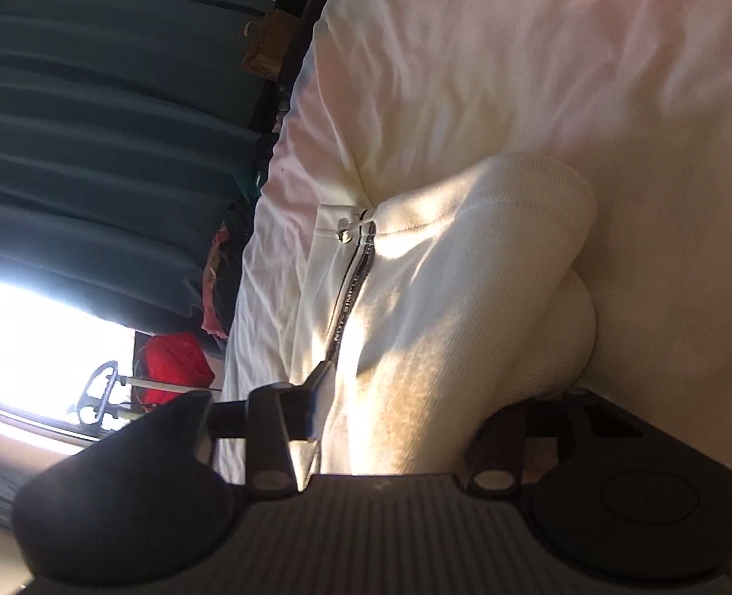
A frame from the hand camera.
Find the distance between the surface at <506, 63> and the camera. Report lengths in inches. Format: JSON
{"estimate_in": 6.9}
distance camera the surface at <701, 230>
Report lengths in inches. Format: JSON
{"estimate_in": 3.3}
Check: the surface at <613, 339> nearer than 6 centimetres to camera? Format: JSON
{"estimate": false}
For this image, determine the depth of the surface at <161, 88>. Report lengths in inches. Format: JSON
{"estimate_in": 51.0}
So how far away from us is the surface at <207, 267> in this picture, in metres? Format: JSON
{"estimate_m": 1.447}
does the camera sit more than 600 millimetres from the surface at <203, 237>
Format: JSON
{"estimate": true}
